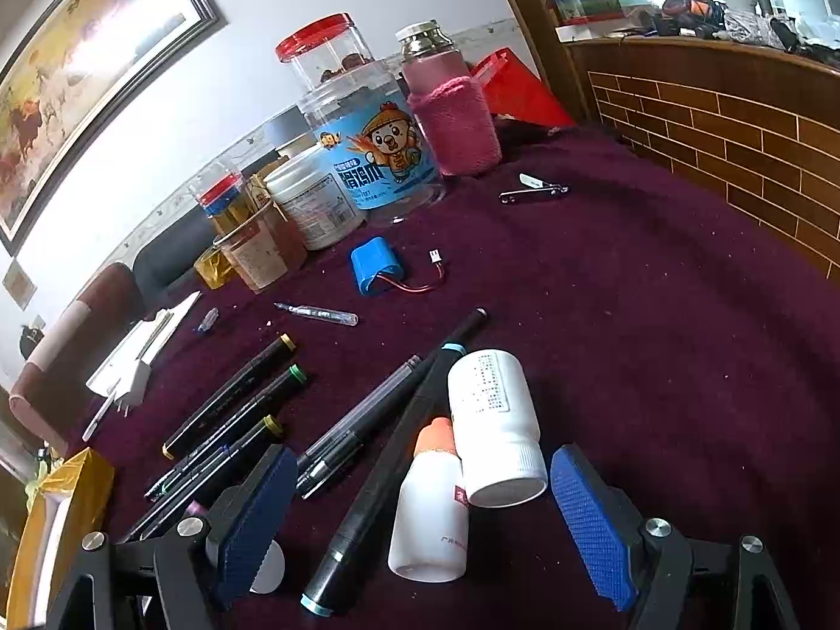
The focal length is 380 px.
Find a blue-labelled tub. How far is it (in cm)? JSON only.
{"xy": [381, 147], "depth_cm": 31.4}
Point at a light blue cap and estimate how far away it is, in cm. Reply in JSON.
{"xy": [369, 512], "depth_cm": 14.7}
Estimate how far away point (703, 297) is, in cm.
15.8
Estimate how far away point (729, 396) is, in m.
0.120
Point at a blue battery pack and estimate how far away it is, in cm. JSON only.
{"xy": [378, 266], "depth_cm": 28.3}
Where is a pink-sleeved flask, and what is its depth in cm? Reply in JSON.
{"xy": [455, 105], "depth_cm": 32.2}
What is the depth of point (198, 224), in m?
1.329
